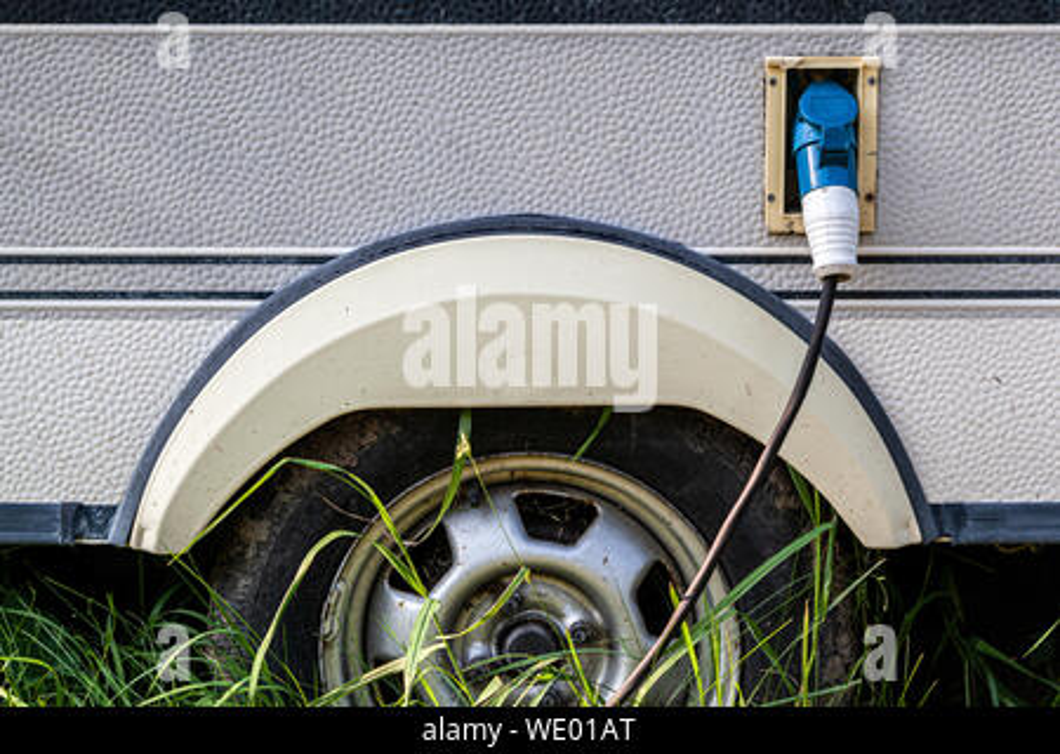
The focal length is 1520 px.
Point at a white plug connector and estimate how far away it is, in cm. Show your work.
Pixel: (832, 232)
Edge pixels: (827, 187), (839, 279)
Span in pixels = √((839 − 827)² + (279 − 187)²) = 93 px
True span ≈ 7.6 cm
Distance = focal length × true span ÷ span in pixels = 1520 × 7.6 ÷ 93 = 124.2 cm
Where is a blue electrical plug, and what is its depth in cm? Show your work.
Pixel: (827, 177)
Edge pixels: (823, 81), (835, 276)
Span in pixels = √((835 − 823)² + (276 − 81)²) = 195 px
True span ≈ 16.2 cm
Distance = focal length × true span ÷ span in pixels = 1520 × 16.2 ÷ 195 = 126.3 cm
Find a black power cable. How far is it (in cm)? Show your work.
Pixel: (745, 493)
Edge pixels: (618, 705), (835, 276)
Span in pixels = √((835 − 618)² + (705 − 276)²) = 481 px
True span ≈ 40.0 cm
Distance = focal length × true span ÷ span in pixels = 1520 × 40.0 ÷ 481 = 126.4 cm
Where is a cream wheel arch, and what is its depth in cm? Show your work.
Pixel: (512, 267)
Edge pixels: (187, 387), (851, 366)
Span in pixels = √((851 − 187)² + (387 − 366)²) = 664 px
True span ≈ 56.4 cm
Distance = focal length × true span ÷ span in pixels = 1520 × 56.4 ÷ 664 = 129.1 cm
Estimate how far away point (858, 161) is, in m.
1.291
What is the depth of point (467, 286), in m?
1.271
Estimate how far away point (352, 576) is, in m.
1.362
